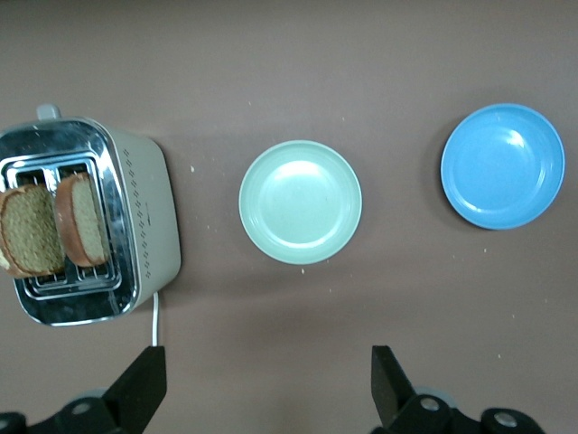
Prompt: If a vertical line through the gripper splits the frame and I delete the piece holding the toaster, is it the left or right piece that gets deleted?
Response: left

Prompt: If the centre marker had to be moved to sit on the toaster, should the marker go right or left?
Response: left

